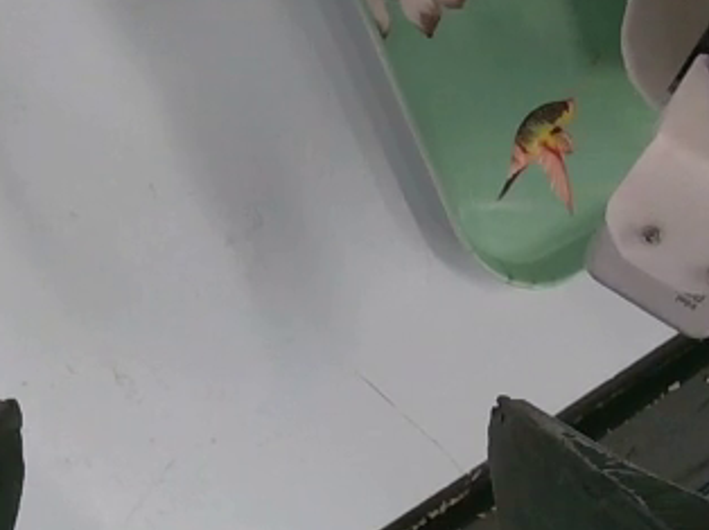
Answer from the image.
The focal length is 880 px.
1. Which has the lower depth value, point column 129, row 1 or point column 619, row 251?
point column 619, row 251
2. Tell me the distance from the viewpoint to point column 353, row 467. I need it in centimeters. A rough figure will do. Digits only.
41
3. Of point column 536, row 343 and point column 71, row 458, is the latter farther from the camera? (Y/N)
N
4. How far does point column 71, row 458 sit from point column 129, row 1? I need it in centimeters. A rough figure will do. Digits only.
19
5. Give the 3D distance separating point column 184, row 352 and point column 353, row 467. I need it in centimeters. A rough figure will do. Digits only.
10
